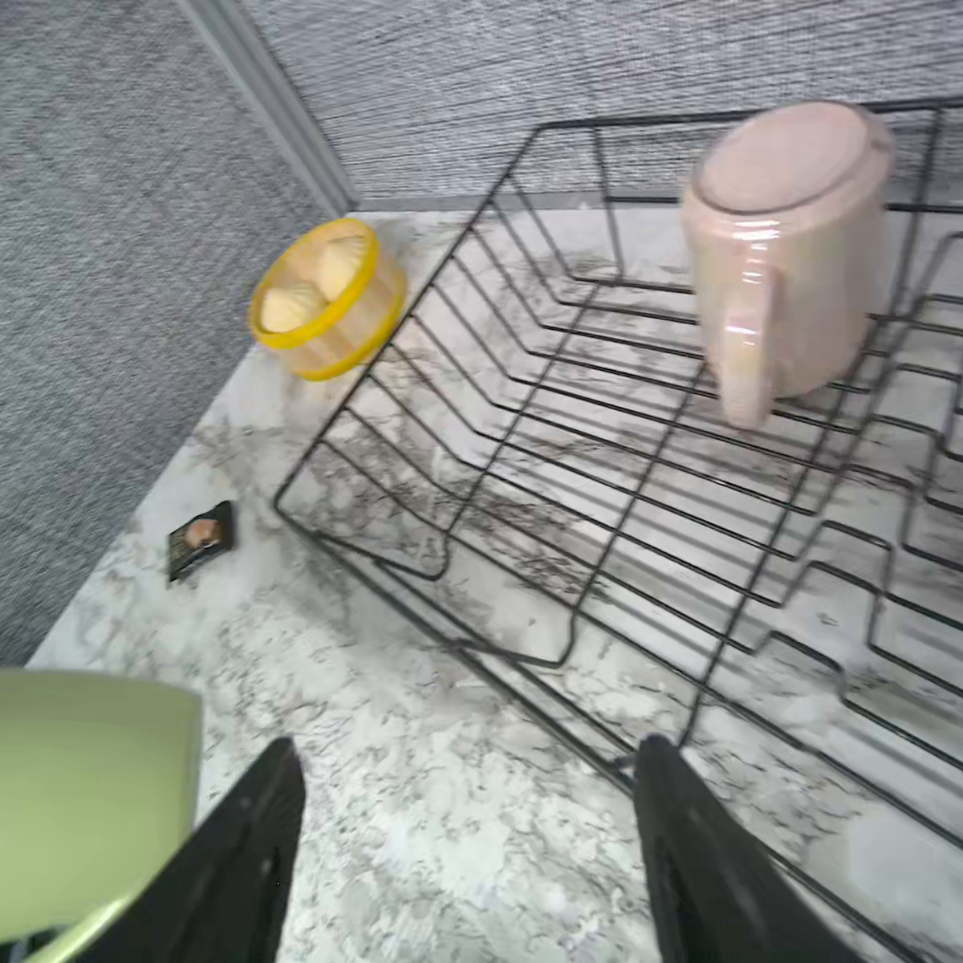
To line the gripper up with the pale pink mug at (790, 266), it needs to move 14.4 cm right.
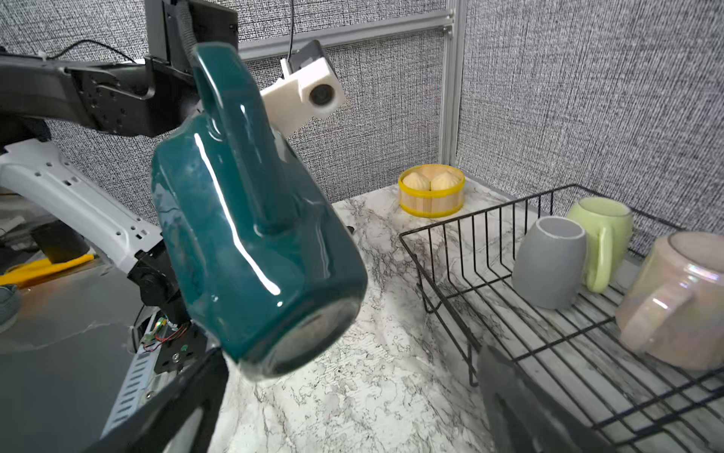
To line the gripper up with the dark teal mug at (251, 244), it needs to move 3.7 cm left.
